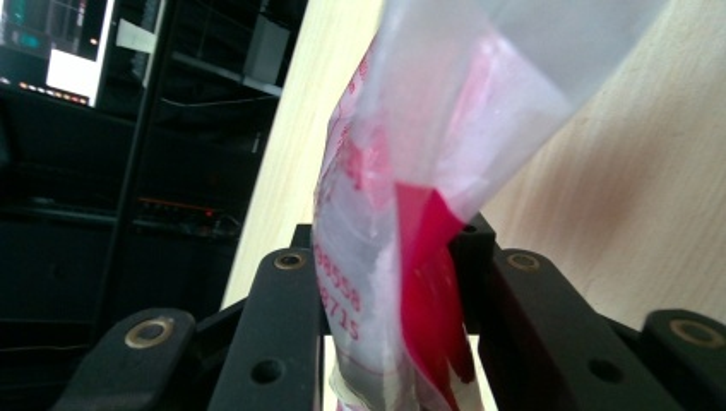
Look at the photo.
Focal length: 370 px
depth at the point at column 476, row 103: 6.2 cm
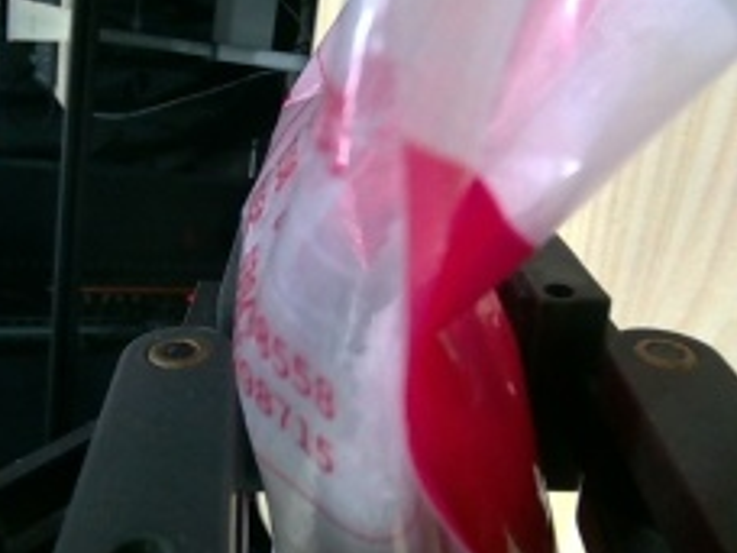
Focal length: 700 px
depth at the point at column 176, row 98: 192.4 cm
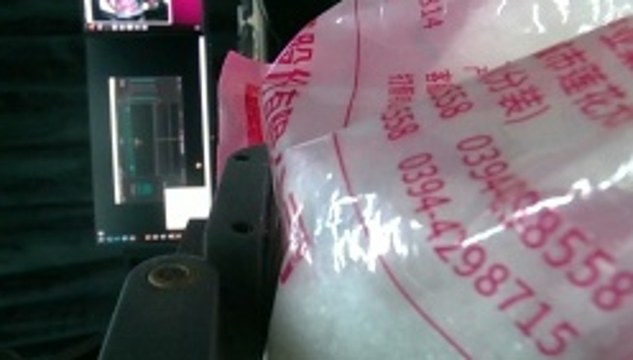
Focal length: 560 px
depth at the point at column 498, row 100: 7.3 cm
